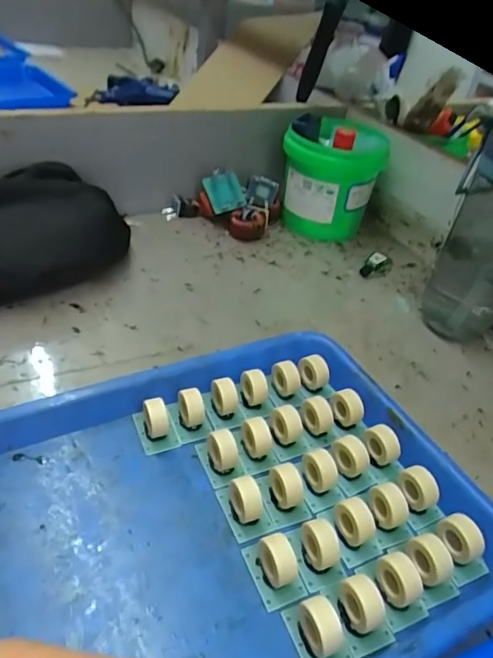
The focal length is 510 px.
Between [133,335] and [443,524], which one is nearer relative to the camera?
[443,524]

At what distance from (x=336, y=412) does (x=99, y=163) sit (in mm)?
430

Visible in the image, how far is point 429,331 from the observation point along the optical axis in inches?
20.26

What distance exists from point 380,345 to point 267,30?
717mm

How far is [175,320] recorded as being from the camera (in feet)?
1.57

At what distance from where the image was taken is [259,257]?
591 millimetres

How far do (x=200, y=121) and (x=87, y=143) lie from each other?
0.14 m

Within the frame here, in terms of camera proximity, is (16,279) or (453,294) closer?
(16,279)

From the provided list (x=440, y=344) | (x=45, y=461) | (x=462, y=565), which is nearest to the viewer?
(x=462, y=565)

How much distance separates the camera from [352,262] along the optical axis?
23.76 inches

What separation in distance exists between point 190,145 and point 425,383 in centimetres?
41.0

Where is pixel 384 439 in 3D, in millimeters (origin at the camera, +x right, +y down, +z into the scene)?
(99, 79, 363)

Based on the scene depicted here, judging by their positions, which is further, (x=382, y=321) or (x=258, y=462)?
(x=382, y=321)

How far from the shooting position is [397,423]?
1.250ft

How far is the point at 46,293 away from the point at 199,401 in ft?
0.69

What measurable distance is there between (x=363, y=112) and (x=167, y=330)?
17.63 inches

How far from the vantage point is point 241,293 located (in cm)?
52.8

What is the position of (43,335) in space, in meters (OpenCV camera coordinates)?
(-0.182, 0.006, 0.453)

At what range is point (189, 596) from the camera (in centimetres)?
29.2

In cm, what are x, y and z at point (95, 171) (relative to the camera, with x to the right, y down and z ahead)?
(-18.9, -19.7, 63.2)

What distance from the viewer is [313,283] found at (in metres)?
0.57

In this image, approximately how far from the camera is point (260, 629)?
281 millimetres

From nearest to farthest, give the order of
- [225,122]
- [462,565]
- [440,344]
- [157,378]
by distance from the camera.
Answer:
1. [462,565]
2. [157,378]
3. [440,344]
4. [225,122]
